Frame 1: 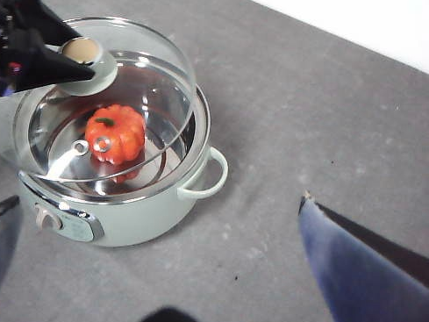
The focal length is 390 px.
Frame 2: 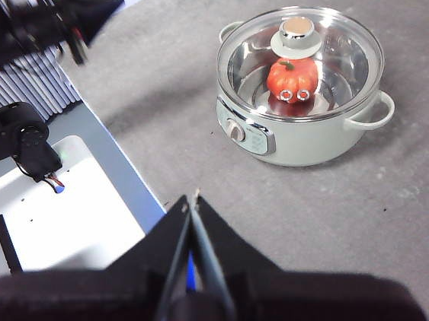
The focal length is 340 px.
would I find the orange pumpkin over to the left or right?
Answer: right
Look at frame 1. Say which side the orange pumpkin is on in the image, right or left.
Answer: left
